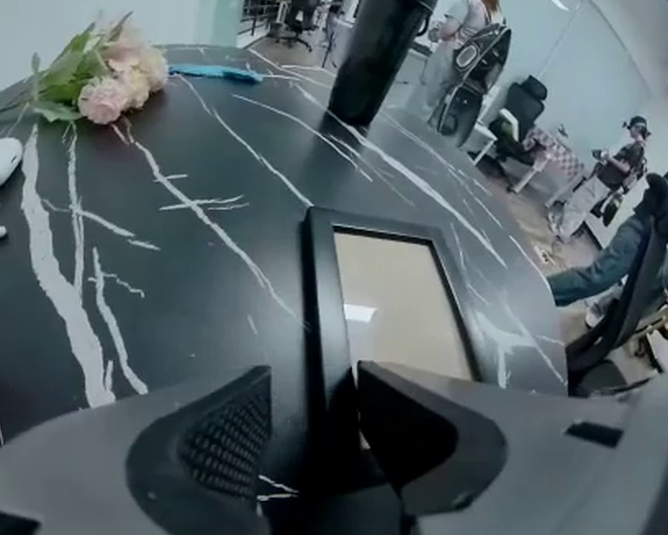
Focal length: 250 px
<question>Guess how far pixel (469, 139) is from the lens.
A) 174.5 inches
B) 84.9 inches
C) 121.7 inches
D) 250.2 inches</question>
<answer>B) 84.9 inches</answer>
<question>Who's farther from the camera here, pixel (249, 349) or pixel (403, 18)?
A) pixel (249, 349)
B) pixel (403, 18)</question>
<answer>B) pixel (403, 18)</answer>
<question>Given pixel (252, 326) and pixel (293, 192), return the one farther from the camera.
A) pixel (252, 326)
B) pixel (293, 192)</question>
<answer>B) pixel (293, 192)</answer>
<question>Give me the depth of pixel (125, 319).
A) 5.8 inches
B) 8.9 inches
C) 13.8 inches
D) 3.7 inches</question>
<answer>D) 3.7 inches</answer>
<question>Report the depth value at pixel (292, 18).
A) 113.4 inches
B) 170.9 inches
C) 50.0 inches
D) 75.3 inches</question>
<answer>A) 113.4 inches</answer>
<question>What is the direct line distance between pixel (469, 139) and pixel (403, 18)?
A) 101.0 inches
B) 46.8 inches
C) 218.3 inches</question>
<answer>A) 101.0 inches</answer>
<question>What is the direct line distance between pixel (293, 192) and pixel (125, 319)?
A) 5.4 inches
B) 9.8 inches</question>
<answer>A) 5.4 inches</answer>
